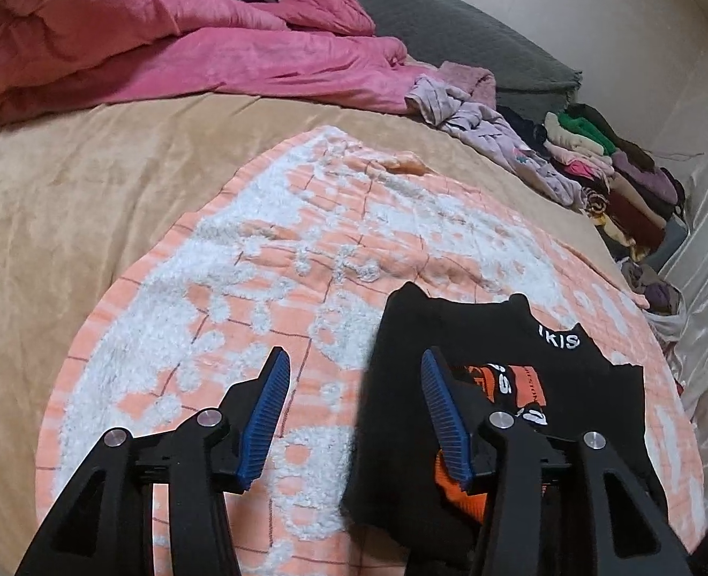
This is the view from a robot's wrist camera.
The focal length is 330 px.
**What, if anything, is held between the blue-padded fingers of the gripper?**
Nothing is held between them.

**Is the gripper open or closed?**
The gripper is open, with a wide gap between its fingers.

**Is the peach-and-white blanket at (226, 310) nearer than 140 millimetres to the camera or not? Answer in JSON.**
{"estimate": false}

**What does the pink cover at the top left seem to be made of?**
It seems to be made of a soft, plush fabric.

